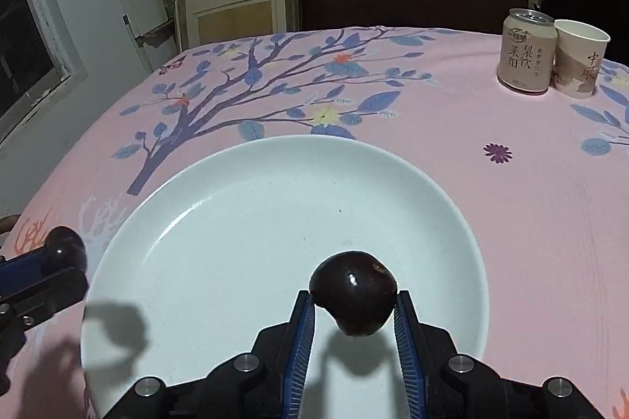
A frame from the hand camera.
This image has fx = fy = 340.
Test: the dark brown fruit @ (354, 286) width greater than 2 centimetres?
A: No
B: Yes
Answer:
B
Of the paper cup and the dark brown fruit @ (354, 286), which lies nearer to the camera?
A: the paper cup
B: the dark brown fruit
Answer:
B
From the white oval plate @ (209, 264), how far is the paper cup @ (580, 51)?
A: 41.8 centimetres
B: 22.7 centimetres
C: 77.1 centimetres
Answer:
A
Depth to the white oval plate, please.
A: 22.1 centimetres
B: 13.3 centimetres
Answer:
A
